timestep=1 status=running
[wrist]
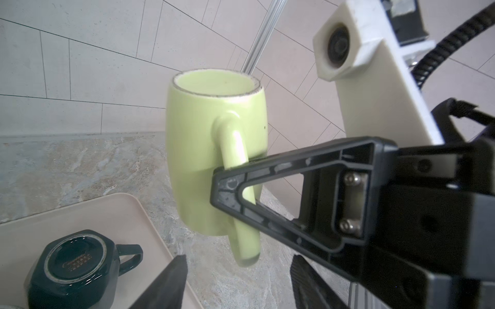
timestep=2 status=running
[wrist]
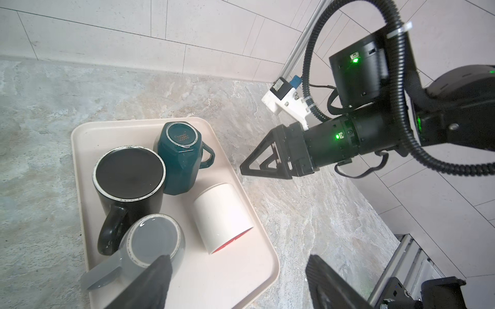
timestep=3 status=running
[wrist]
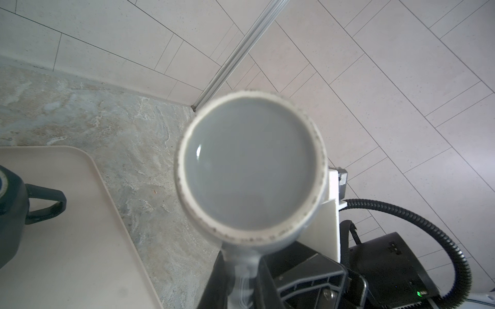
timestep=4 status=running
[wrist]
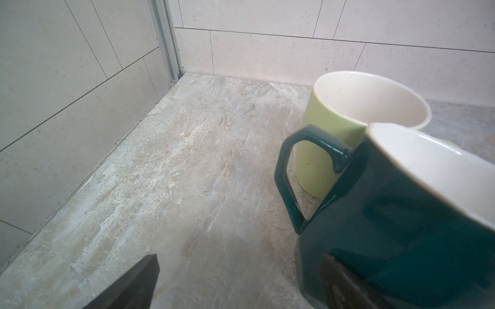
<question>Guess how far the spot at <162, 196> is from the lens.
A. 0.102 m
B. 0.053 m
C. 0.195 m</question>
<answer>C.</answer>
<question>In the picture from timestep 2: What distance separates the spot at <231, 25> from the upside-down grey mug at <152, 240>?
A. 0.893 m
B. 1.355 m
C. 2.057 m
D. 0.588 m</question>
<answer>D.</answer>
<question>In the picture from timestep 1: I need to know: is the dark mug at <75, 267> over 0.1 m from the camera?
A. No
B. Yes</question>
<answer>B.</answer>
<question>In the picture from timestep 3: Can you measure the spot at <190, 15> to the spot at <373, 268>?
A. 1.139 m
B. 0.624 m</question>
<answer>B.</answer>
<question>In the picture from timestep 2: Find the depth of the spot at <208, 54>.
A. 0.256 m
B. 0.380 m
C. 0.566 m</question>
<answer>C.</answer>
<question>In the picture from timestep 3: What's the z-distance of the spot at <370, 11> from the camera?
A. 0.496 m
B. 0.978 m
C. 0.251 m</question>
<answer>A.</answer>
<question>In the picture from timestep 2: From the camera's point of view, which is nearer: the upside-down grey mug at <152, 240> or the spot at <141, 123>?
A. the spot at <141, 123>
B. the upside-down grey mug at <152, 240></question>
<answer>B.</answer>
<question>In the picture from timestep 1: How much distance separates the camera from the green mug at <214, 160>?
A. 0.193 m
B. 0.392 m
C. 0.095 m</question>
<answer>C.</answer>
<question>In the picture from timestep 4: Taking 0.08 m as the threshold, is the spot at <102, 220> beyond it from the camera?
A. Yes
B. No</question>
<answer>A.</answer>
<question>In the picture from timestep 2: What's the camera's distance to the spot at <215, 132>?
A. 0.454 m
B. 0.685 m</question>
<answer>A.</answer>
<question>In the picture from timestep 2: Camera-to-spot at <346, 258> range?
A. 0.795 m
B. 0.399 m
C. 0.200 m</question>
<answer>B.</answer>
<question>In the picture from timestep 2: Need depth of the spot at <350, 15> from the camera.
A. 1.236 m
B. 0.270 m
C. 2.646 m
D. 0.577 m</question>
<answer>D.</answer>
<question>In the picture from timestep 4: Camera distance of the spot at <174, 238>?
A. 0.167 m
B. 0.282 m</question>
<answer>A.</answer>
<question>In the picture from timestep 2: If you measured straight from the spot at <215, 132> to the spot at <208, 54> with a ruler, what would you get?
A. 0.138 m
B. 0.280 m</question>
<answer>B.</answer>
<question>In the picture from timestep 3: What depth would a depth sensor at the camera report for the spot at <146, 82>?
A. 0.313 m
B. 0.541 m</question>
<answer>B.</answer>
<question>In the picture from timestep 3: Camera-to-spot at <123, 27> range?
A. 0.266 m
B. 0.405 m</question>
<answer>B.</answer>
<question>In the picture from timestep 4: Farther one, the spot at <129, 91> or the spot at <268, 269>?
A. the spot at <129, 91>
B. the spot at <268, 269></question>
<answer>A.</answer>
